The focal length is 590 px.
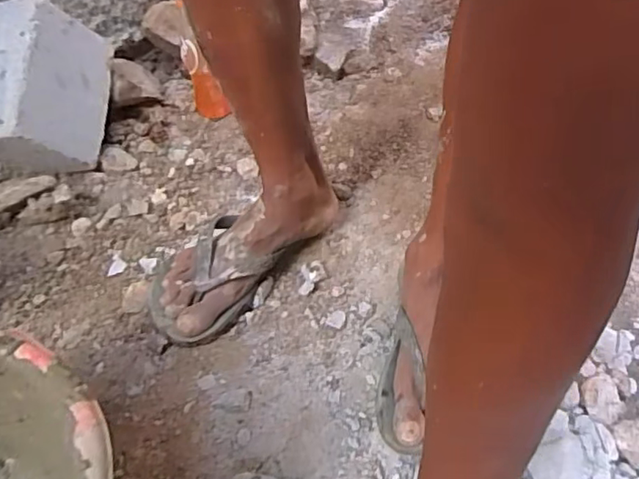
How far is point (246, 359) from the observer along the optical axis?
65.8cm

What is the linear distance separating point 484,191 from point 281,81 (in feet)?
1.286

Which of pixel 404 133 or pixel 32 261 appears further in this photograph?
pixel 404 133

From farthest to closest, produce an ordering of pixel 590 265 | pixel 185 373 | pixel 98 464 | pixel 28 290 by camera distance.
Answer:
pixel 28 290
pixel 185 373
pixel 98 464
pixel 590 265

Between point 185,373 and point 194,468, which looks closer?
point 194,468

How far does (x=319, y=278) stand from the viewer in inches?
29.08

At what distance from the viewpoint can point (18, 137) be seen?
766 millimetres

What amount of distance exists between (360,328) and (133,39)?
65.2cm

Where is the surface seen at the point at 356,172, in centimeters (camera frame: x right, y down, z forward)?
(6.0, -10.3, 88.5)

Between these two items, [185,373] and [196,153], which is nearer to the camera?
[185,373]

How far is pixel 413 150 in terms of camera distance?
91.9 cm

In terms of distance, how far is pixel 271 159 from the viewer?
645mm

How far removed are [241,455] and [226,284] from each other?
7.25 inches

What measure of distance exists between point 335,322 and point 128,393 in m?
0.229

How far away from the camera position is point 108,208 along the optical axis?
2.727 ft

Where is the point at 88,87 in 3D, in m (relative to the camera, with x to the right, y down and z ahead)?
(-0.310, -0.211, 0.856)

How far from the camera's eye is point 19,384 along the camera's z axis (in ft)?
1.496

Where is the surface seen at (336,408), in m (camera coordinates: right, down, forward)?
(0.022, 0.176, 0.623)

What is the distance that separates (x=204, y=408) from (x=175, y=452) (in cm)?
4.7

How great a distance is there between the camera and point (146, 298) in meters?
0.697

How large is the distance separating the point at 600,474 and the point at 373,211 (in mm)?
431

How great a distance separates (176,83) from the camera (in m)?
0.995

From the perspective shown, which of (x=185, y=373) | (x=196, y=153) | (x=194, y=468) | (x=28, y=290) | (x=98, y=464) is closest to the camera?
(x=98, y=464)
